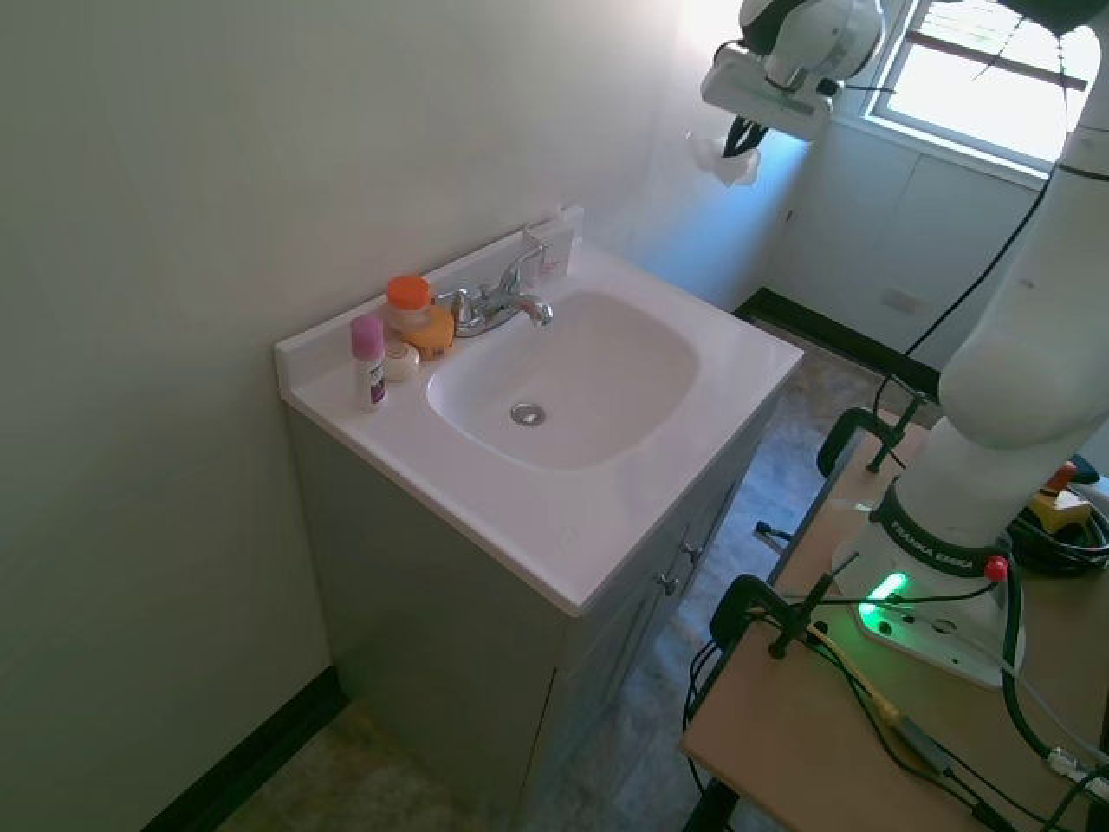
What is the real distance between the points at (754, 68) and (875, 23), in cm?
18.6
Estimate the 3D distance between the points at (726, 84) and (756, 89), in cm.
4.6
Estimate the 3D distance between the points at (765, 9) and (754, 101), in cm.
21.4
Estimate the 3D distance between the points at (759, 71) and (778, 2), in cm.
20.0
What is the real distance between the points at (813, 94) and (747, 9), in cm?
20.9
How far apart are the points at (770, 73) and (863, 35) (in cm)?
15.6
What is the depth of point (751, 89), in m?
1.018
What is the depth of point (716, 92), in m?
1.024
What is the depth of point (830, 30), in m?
0.836
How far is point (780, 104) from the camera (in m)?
1.032
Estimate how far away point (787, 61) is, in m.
0.877
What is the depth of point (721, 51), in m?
0.990
